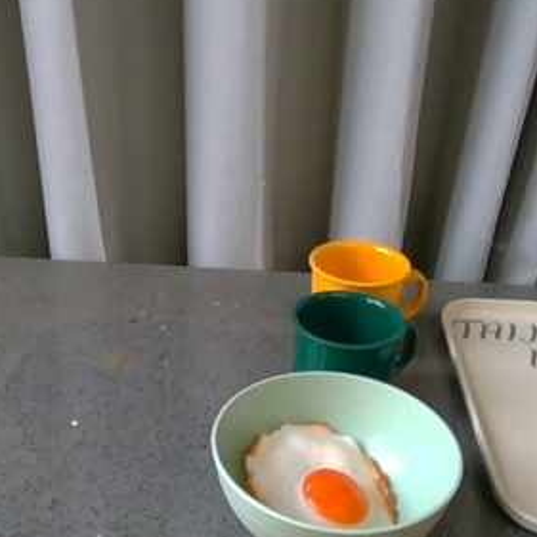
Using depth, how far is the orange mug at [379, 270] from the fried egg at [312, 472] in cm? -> Around 24.1 centimetres
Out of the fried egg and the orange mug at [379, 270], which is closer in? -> The fried egg
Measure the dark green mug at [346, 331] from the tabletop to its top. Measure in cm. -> Around 6.4 centimetres
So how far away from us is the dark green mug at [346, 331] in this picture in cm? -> Around 52.5 centimetres
